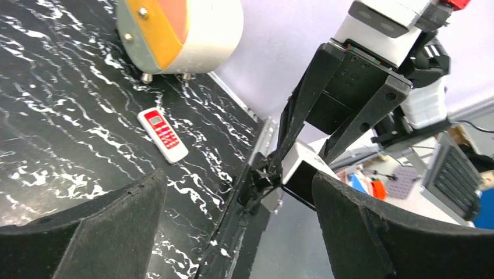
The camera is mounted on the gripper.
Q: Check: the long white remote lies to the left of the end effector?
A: yes
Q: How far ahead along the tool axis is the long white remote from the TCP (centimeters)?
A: ~27 cm
